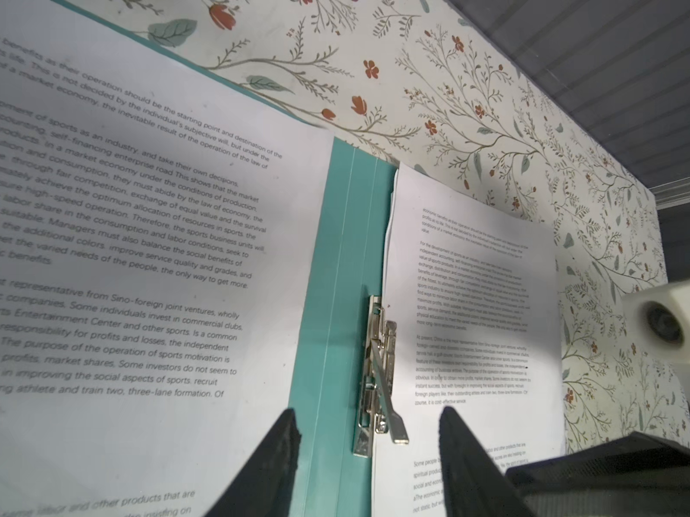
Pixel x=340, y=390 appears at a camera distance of 8 in.
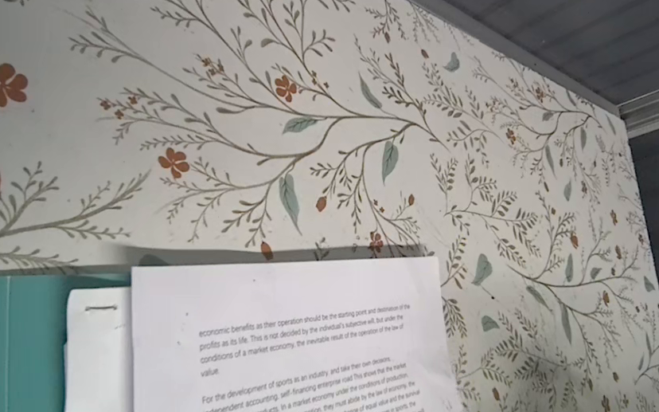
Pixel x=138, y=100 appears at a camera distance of 10 in.
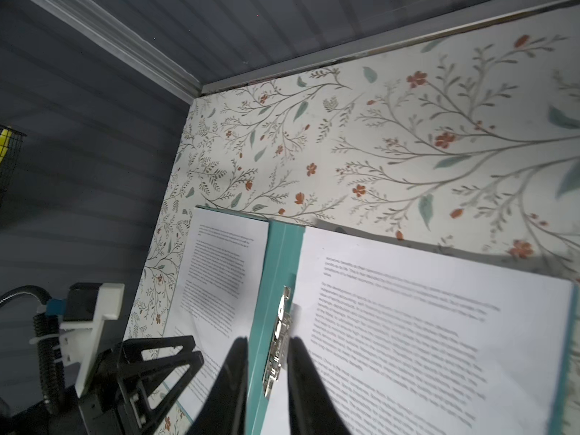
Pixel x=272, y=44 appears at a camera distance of 16 in.
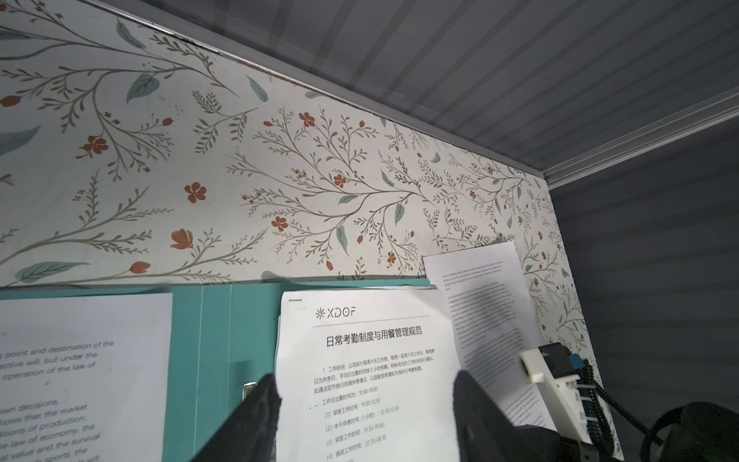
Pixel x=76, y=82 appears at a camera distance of 8 in.
